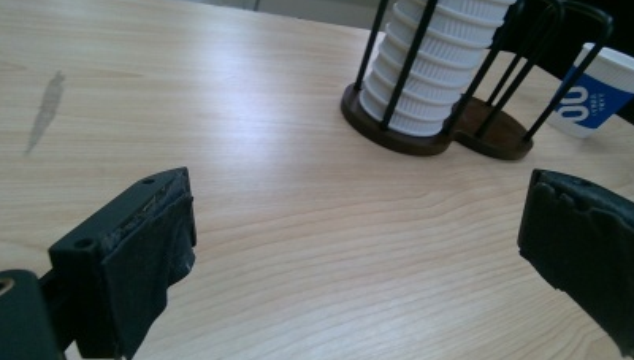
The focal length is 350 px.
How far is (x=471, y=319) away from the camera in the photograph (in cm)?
17.9

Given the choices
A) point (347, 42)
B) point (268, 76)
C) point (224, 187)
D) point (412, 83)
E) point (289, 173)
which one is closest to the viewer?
point (224, 187)

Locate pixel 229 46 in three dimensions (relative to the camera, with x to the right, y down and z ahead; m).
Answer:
(-0.089, -0.135, 0.348)

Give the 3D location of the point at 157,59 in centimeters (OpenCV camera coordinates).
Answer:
(-13.6, -10.3, 29.4)

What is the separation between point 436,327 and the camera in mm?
170

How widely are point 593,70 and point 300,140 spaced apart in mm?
350

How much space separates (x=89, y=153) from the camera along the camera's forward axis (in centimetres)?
19.6

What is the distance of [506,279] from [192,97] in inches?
9.88

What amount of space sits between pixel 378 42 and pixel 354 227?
366 millimetres

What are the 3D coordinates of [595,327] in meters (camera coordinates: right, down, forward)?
(0.161, 0.085, 0.196)

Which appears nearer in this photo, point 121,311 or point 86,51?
point 121,311

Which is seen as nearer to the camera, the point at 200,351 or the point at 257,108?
the point at 200,351

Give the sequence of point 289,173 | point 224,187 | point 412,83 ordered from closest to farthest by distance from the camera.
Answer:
1. point 224,187
2. point 289,173
3. point 412,83

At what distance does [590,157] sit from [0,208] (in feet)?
1.667

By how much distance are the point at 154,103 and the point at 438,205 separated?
215 millimetres

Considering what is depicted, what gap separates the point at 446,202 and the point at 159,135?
0.664 ft

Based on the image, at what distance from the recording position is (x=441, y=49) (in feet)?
0.781

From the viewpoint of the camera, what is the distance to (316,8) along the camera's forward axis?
155.6 cm

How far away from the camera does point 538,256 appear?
8.3 centimetres

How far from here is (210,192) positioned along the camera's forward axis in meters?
0.198

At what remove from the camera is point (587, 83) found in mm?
379

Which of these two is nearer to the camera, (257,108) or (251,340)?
(251,340)

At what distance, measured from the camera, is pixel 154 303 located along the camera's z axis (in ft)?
0.244
